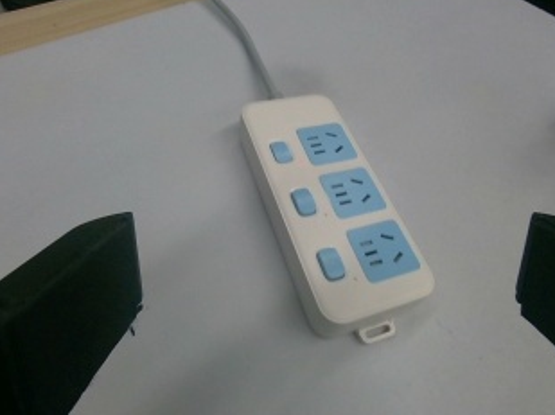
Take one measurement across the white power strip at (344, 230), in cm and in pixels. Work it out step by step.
Actual size ~ 17.4 cm
Endpoints: (293, 97), (385, 337)
Size in the image = sqrt((385 - 293)**2 + (337 - 97)**2) = 257 px
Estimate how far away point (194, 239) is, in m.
0.242
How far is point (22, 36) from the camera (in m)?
0.355
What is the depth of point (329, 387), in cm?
20.4
